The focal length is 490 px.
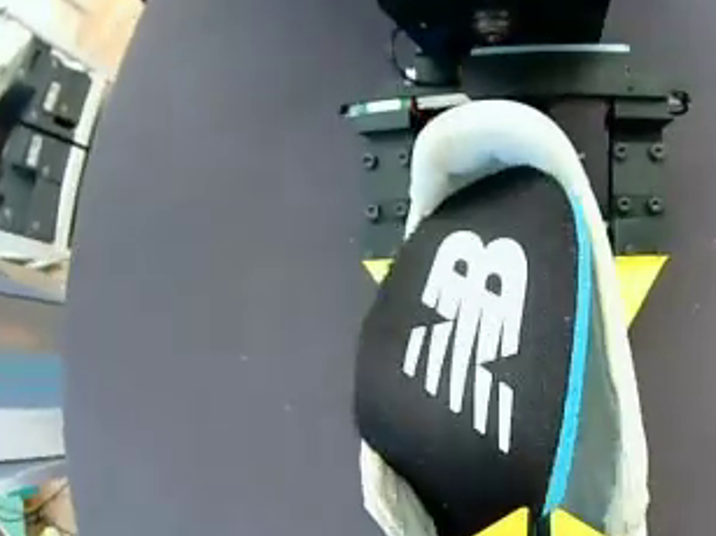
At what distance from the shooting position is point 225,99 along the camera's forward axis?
343 millimetres

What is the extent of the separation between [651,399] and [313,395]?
0.172 metres

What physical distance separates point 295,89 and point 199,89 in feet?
0.333

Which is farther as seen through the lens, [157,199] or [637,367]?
[157,199]

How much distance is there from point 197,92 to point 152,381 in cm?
21.2

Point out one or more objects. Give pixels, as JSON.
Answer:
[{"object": "black insole", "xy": [474, 343]}, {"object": "shoe", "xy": [619, 434]}]

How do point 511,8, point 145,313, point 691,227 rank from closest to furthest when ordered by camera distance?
point 511,8
point 691,227
point 145,313

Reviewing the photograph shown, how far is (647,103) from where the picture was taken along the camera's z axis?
0.143 metres

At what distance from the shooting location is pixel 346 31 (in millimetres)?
308

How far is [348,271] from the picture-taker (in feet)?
0.867

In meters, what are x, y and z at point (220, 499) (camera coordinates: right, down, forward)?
(-0.097, 0.136, 0.278)

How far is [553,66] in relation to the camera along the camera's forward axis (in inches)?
5.99

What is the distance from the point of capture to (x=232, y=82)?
13.56 inches

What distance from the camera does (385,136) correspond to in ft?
0.627

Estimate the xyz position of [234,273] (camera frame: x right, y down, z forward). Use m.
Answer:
(-0.078, 0.002, 0.300)

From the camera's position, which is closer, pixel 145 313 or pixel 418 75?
pixel 418 75

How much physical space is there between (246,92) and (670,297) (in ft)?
0.990

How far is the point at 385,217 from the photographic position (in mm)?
190
